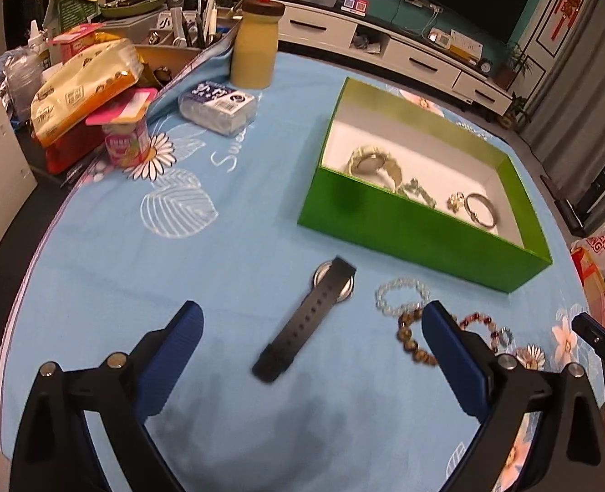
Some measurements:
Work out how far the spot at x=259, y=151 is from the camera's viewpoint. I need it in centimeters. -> 29.8 centimeters.
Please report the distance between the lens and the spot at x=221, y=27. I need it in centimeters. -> 34.4 centimeters.
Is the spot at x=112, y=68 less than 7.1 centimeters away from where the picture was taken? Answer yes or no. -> No.
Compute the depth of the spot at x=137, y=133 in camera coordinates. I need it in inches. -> 8.7 inches.
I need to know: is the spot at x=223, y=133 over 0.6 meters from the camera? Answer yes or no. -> No.
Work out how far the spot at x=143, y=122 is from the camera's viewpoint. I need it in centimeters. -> 22.4 centimeters.
